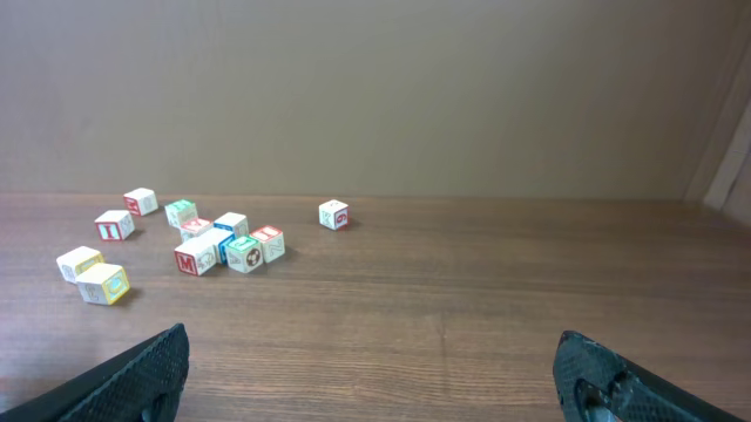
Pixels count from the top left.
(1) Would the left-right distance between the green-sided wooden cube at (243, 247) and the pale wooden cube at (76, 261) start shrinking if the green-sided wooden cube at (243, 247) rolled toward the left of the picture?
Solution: yes
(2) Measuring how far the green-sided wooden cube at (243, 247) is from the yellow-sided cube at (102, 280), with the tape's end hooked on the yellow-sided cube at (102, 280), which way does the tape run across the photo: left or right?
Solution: right
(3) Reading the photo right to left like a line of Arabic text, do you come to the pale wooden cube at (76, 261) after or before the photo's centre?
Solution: after
